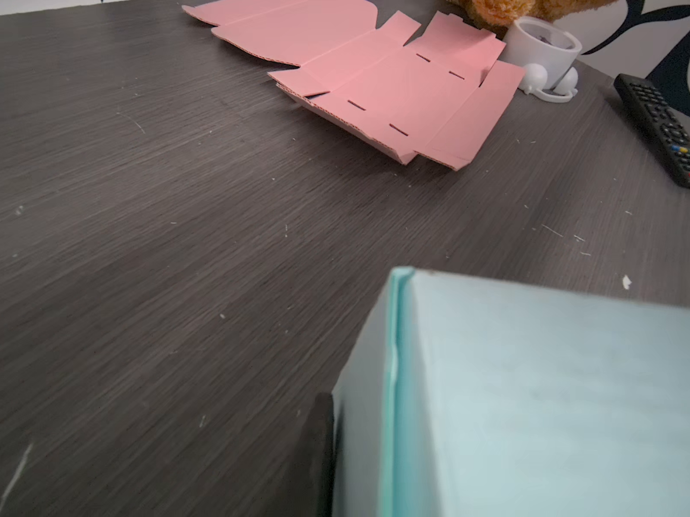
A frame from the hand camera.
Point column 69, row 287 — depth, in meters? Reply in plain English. From the lens, point column 69, row 287 is about 0.139 m away.
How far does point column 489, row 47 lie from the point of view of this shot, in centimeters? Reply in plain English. Looking through the camera, point column 489, row 47 is about 34.0 cm away.
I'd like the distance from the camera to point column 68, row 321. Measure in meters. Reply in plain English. Point column 68, row 321 appears at a camera distance of 0.132 m.
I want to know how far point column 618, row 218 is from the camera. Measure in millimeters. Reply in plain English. The distance between the lens and point column 618, row 218 is 241 mm.
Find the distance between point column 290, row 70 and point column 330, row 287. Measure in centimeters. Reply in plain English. Taking depth into account, point column 290, row 70 and point column 330, row 287 are 20.2 cm apart.
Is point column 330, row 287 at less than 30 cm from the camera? yes
